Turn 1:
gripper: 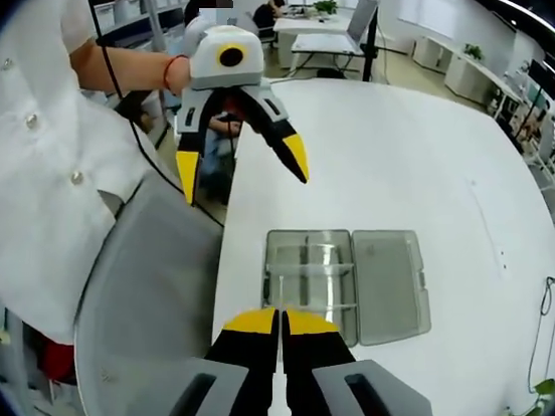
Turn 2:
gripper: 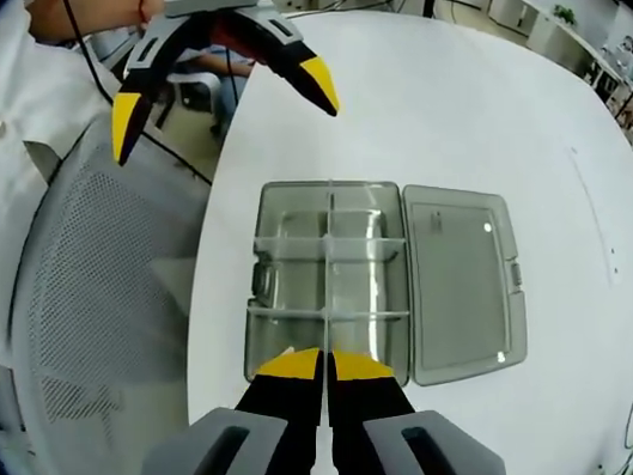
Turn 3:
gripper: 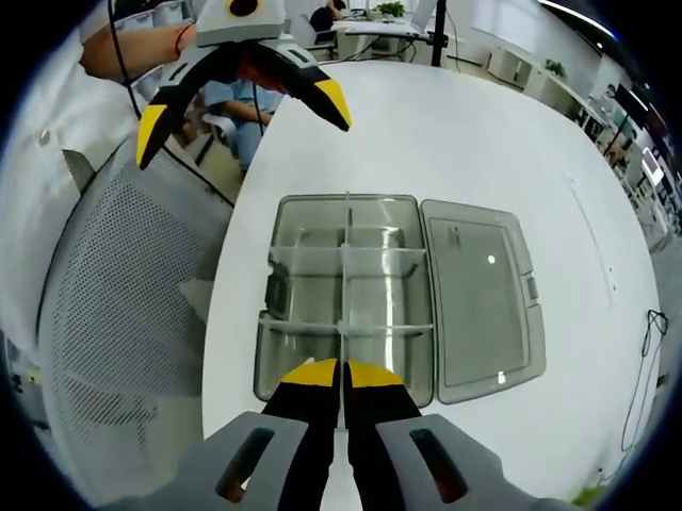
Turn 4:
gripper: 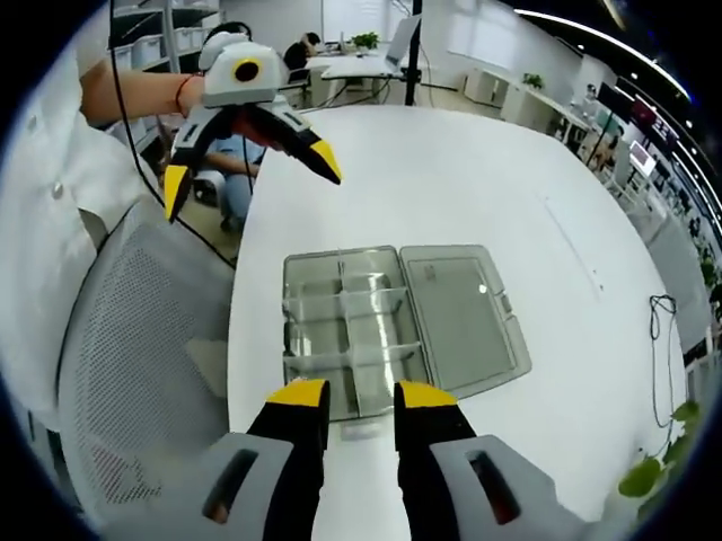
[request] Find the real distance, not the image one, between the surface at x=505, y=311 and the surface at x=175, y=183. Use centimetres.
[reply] 32.9 centimetres.
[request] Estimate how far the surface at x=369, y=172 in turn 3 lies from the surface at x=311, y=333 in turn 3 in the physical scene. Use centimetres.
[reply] 18.9 centimetres.
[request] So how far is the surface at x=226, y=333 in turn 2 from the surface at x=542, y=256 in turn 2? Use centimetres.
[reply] 34.9 centimetres.
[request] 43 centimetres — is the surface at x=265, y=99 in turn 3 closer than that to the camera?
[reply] No.
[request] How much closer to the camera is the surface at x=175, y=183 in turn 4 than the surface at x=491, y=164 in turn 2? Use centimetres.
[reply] 12.7 centimetres.
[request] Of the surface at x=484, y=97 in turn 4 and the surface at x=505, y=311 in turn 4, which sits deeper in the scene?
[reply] The surface at x=484, y=97 in turn 4.
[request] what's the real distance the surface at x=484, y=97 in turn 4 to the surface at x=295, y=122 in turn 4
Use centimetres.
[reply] 483.4 centimetres.
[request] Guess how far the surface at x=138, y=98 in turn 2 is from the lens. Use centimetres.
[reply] 11.4 centimetres.
